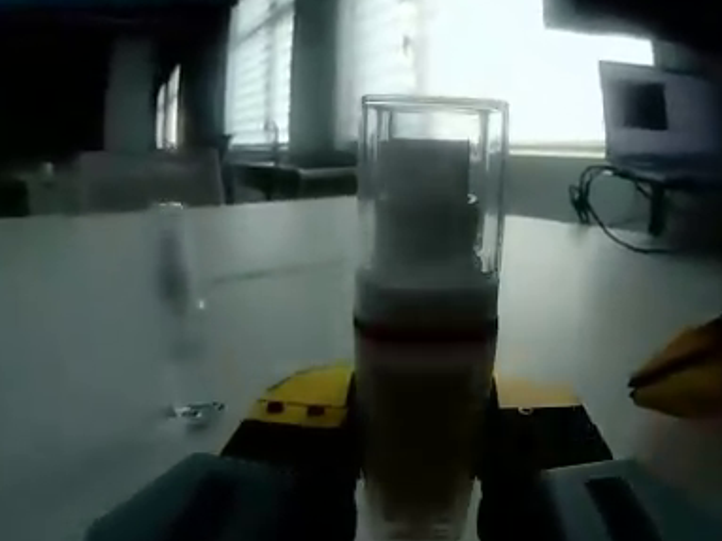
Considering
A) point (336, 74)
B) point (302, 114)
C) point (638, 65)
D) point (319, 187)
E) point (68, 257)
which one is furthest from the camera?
point (302, 114)

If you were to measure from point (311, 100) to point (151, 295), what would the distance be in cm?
235.0

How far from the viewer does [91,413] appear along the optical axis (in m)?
0.195

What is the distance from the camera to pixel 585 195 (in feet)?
2.502

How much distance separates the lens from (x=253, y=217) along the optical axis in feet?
2.865

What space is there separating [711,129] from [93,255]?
1.333 m

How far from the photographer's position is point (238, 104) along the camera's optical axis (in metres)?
3.412

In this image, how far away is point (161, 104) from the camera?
3.951 m

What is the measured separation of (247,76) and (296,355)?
3.546 m

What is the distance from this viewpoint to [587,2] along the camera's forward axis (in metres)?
0.641

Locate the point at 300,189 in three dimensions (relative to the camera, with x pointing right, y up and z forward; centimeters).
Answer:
(-27.1, 35.4, 175.2)

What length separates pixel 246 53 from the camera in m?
3.215

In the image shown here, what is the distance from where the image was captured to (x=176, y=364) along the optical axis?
0.269 m

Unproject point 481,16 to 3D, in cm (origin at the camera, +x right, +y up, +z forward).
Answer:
(49.6, 106.0, 139.3)

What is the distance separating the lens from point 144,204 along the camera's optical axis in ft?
3.170

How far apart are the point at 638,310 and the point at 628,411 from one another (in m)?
0.186

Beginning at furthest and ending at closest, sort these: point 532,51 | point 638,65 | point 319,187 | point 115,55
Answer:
point 115,55
point 319,187
point 532,51
point 638,65

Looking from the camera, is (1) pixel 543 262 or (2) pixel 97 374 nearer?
(2) pixel 97 374

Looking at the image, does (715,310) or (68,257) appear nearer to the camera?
(715,310)

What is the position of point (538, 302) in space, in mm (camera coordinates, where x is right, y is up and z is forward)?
(182, -38, 390)

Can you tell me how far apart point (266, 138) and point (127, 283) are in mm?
2860

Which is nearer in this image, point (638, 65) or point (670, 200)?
point (638, 65)

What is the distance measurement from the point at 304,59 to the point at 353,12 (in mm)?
565
